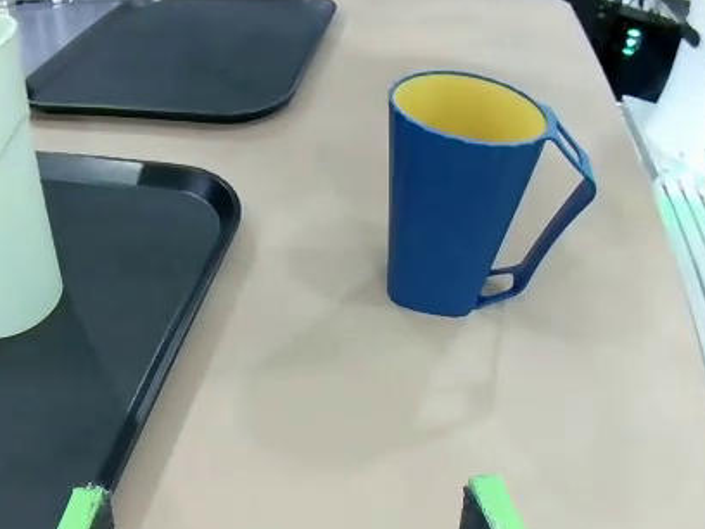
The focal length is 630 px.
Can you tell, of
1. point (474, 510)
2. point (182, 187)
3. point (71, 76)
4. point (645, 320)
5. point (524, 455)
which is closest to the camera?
point (474, 510)

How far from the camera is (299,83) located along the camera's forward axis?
1.746 feet

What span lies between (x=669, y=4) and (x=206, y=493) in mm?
2299

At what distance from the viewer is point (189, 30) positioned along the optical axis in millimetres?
650

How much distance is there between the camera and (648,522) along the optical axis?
25.7 cm

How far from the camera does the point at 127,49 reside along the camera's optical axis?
0.61 meters

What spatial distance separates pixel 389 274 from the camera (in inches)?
13.84

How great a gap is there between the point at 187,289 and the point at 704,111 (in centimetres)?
74.1

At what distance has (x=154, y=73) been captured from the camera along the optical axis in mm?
560

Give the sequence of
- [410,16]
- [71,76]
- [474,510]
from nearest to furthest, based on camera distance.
[474,510]
[71,76]
[410,16]

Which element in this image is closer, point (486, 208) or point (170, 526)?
point (170, 526)

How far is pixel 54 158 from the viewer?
423 mm

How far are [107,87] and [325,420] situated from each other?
0.40 m

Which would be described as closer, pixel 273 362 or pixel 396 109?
pixel 396 109

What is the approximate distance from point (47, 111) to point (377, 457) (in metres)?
0.42

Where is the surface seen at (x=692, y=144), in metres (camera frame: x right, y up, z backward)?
(0.475, 0.175, -0.778)

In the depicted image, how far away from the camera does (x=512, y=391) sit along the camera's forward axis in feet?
1.02

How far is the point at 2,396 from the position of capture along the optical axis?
0.28 meters

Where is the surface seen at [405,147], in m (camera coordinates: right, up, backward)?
(0.025, 0.055, -0.290)

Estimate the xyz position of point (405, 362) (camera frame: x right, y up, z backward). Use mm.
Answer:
(28, -50, -322)

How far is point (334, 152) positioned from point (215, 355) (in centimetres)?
21.2

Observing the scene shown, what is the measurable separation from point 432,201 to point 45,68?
0.46 meters

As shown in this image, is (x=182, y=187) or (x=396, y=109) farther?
(x=182, y=187)
